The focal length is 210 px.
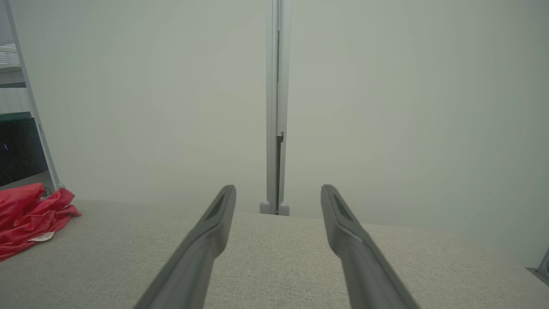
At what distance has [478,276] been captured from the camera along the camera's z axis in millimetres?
294

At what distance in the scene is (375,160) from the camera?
0.667m

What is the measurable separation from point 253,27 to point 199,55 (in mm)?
189

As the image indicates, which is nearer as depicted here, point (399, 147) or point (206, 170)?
point (399, 147)

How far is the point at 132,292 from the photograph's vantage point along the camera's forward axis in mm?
254

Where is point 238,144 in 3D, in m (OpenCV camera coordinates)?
(-0.127, -0.093, 0.733)

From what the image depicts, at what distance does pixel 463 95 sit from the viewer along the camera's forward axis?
56.7cm

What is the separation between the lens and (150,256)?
0.314 m

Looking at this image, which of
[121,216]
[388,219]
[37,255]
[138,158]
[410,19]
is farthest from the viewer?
[138,158]

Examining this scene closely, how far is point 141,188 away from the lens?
85.8cm

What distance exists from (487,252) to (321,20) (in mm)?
646

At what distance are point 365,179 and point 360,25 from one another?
1.466ft

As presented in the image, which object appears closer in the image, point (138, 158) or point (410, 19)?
point (410, 19)

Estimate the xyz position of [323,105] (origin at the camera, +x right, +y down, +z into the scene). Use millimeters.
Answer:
(147, -202, 644)

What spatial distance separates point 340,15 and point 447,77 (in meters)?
0.337

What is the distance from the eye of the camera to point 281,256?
323 mm

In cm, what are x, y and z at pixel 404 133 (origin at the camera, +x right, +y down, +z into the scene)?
(38.7, -11.4, 62.7)

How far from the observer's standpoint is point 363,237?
0.246ft

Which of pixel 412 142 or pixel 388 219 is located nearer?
pixel 412 142

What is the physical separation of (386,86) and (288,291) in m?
0.596

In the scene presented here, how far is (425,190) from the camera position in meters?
0.668

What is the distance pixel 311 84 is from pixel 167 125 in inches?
20.27

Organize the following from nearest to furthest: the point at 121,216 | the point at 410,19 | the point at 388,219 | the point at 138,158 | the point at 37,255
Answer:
the point at 37,255
the point at 121,216
the point at 410,19
the point at 388,219
the point at 138,158
